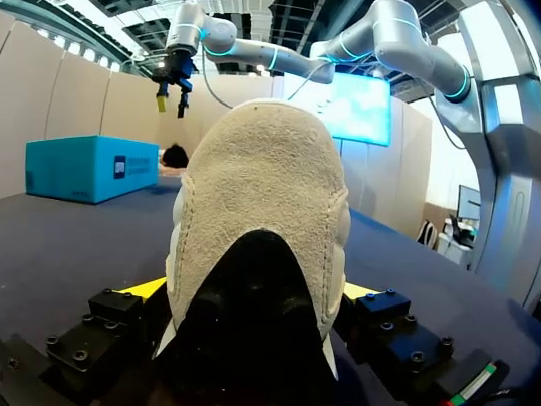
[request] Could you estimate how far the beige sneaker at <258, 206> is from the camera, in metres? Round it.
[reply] 0.05 m
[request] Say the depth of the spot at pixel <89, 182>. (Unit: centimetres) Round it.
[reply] 31 cm
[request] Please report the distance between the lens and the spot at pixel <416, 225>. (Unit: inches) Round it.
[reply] 98 in
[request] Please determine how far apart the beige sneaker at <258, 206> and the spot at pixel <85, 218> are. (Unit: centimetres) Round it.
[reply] 34 cm
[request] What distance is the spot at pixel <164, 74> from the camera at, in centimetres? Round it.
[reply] 43 cm
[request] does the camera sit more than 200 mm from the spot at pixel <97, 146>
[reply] yes
